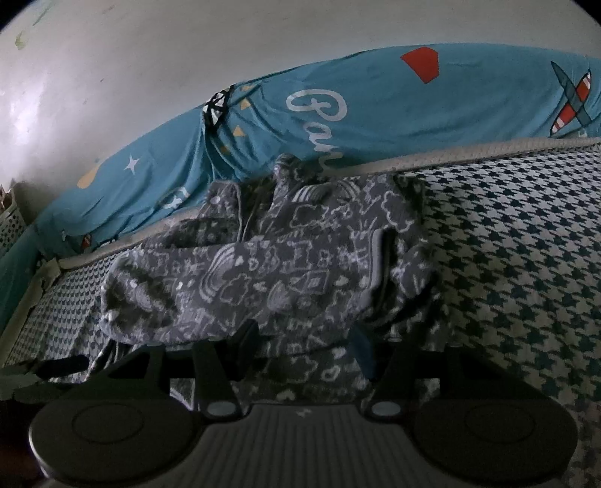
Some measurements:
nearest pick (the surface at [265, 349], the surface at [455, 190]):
surface at [265, 349]
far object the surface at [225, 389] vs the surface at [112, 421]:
surface at [225, 389]
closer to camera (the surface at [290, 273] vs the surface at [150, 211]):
surface at [290, 273]
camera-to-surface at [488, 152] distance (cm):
31.8
